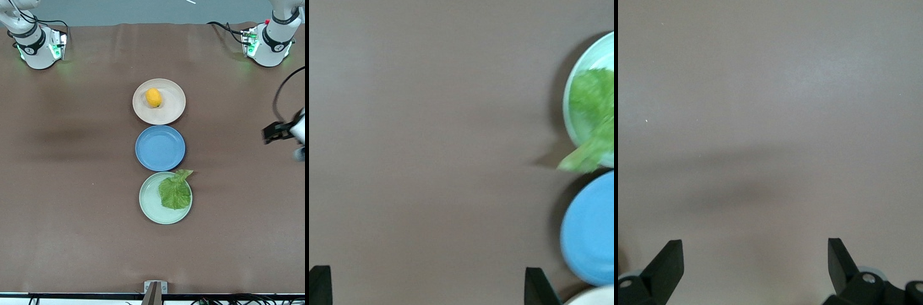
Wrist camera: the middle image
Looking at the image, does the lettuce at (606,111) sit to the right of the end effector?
Yes

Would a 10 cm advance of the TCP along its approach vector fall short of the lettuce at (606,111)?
Yes

